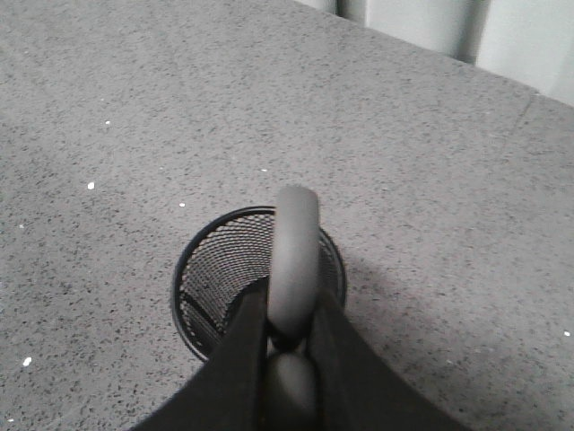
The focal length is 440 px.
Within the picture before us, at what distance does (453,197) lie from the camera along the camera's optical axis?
0.34 meters

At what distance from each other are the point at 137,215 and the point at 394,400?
321 mm

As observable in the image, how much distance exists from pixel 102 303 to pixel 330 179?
0.20 metres

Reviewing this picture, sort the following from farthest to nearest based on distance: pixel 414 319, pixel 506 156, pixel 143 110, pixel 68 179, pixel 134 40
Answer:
1. pixel 134 40
2. pixel 143 110
3. pixel 68 179
4. pixel 506 156
5. pixel 414 319

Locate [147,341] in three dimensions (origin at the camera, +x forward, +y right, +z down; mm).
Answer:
(302, -98, 92)

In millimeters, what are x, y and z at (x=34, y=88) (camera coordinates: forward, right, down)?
(444, -257, -118)

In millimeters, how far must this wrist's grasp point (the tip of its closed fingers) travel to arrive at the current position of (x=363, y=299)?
196

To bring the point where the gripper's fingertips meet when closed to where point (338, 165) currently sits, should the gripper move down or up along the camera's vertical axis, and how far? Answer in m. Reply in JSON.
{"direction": "up", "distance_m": 0.065}

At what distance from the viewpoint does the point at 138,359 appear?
29.6cm

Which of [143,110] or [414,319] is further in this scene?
[143,110]

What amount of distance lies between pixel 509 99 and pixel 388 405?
15.10 inches

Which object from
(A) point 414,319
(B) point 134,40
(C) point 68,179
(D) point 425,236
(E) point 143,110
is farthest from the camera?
(B) point 134,40

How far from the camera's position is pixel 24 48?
0.48 meters

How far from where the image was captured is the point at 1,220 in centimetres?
36.3

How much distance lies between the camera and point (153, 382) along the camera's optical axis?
28.8cm

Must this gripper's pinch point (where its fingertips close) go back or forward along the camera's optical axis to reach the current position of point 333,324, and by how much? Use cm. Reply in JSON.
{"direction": "back", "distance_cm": 2.4}

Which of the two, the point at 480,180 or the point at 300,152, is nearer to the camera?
the point at 480,180

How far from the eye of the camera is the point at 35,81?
0.45 m

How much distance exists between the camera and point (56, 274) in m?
0.33

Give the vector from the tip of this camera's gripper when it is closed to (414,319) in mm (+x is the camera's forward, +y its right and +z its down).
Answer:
(177, 82, 44)

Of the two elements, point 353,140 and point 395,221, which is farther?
point 353,140

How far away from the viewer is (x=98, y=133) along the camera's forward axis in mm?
406

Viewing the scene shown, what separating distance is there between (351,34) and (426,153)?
16.2cm

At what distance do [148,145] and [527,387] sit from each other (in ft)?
1.11

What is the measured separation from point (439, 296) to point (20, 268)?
1.018ft

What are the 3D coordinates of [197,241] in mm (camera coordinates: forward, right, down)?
(235, -50, 19)

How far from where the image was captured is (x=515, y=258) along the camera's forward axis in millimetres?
310
